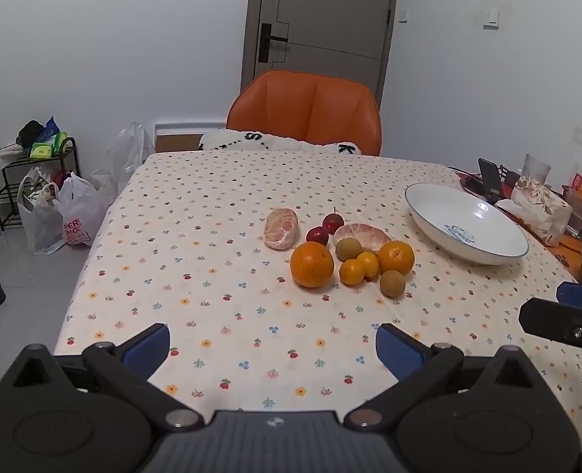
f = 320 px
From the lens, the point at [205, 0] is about 130.3cm away.
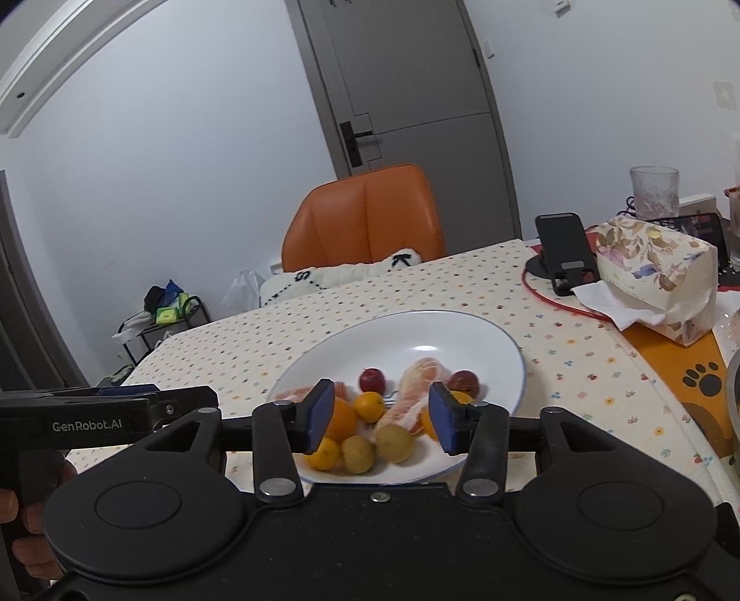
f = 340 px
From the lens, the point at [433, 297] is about 44.8cm away.
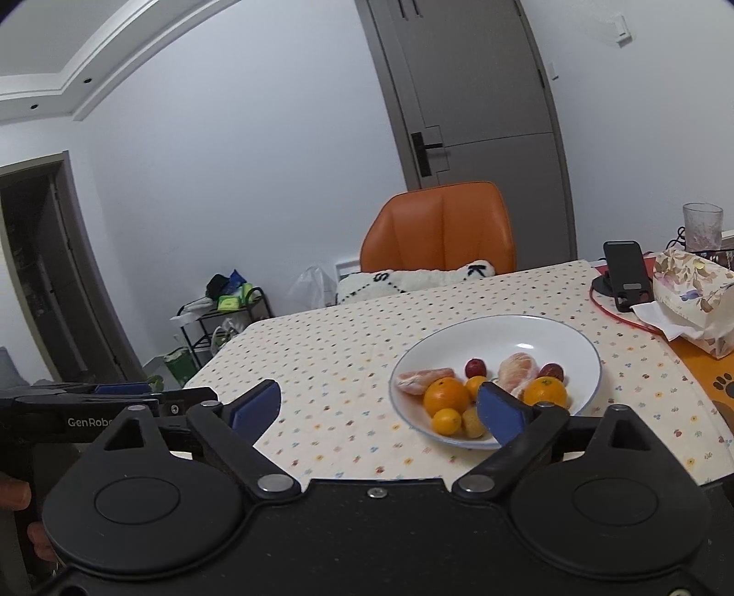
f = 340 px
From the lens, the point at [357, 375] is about 43.4cm away.
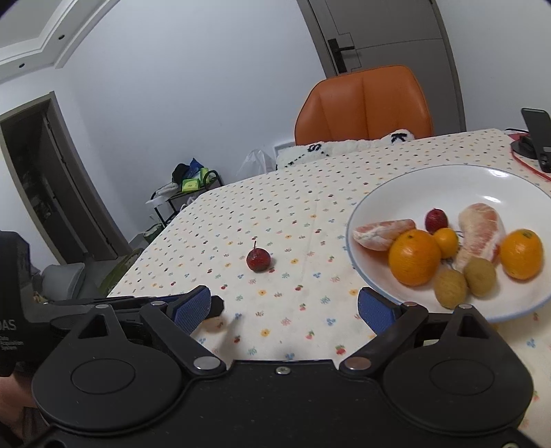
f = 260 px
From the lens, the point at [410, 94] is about 57.4cm away.
